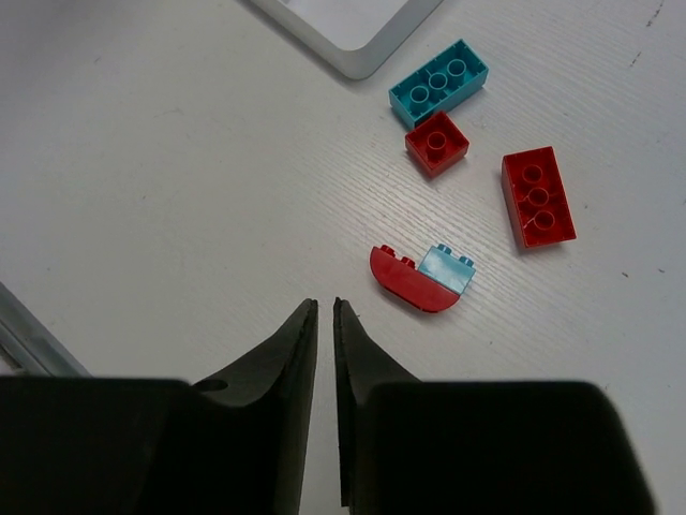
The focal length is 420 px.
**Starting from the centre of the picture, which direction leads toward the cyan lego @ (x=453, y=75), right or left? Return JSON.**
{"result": "right"}

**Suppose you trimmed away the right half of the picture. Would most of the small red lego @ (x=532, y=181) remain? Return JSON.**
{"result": "no"}

